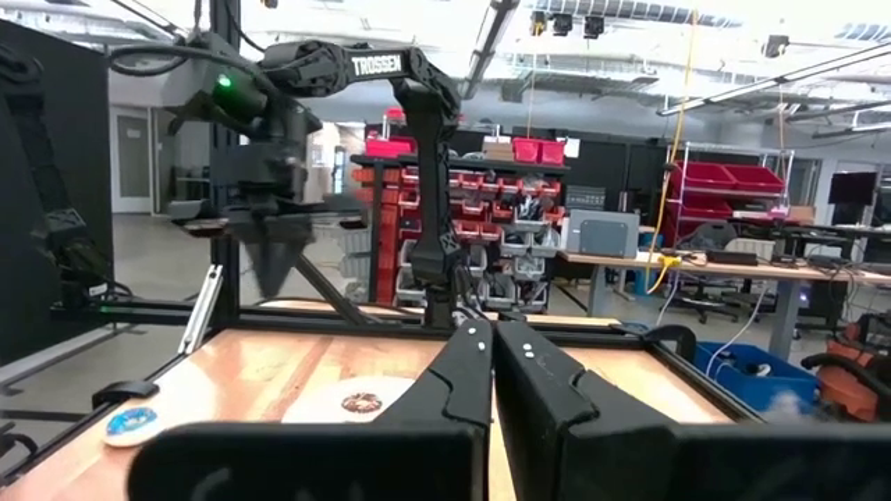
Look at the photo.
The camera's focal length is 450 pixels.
* **required lateral move for the chocolate sprinkled donut:** left
* **Cam view up-or-down from the gripper axis for the chocolate sprinkled donut:** down
* **range to the chocolate sprinkled donut:** 0.495 m
